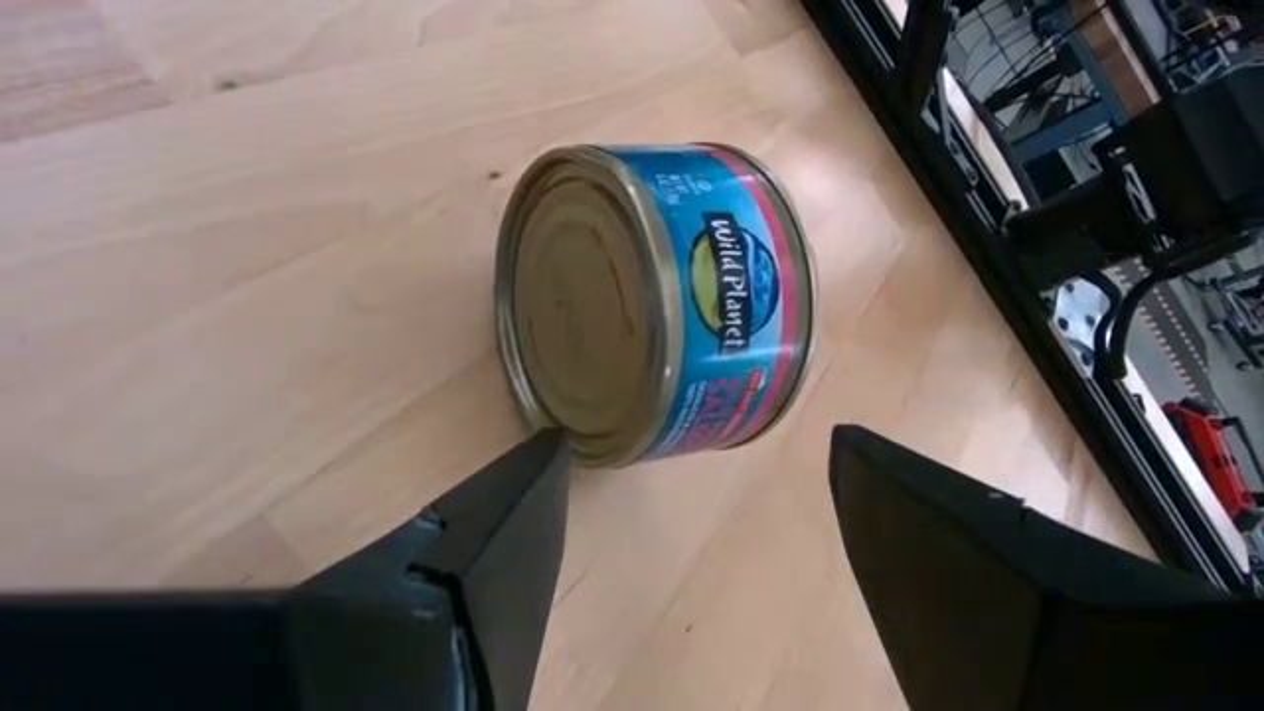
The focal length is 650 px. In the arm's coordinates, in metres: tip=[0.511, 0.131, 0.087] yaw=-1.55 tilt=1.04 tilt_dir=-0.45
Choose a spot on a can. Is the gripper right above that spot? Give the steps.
Can: pixel (656, 283)
Going straight down, the gripper lands at: (470, 550)
Gap right in the image ≈ -0.003 m
Gap up in the image ≈ 0.039 m
Image right, in the arm's axes = (cos(yaw), sin(yaw)) = (cos(-1.55), sin(-1.55)) = (0.021, -1.000)
Image up, in the arm's axes = (-sin(yaw), cos(yaw)) = (1.000, 0.021)
Move = gap right · image right + gap up · image up = -0.003 · (0.021, -1.000) + 0.039 · (1.000, 0.021) = (0.039, 0.004) m
Goal = tip + move = (0.511, 0.131) + (0.039, 0.004) = (0.550, 0.135) m
Length of the move = √(0.039² + 0.004²) = 0.039 m
Lined up (within 0.02 m)? 0.039 ≥ 0.02, so no
